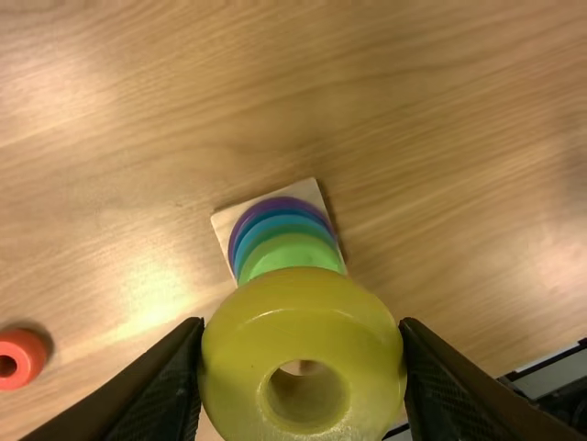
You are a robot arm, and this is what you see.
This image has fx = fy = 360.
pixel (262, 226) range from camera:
210 mm
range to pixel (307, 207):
245 mm
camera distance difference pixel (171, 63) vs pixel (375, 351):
189 mm
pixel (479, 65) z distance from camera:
293 mm
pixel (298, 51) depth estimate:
272 mm
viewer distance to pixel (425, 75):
288 mm
